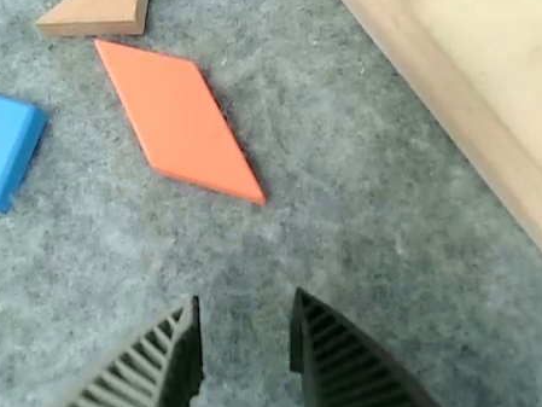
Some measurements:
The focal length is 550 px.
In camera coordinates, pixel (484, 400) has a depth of 15 cm.
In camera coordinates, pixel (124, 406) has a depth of 9 cm.
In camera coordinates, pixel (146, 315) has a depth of 16 cm.
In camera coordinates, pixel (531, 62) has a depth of 17 cm.
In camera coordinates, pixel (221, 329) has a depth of 16 cm.
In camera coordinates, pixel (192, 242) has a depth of 17 cm.
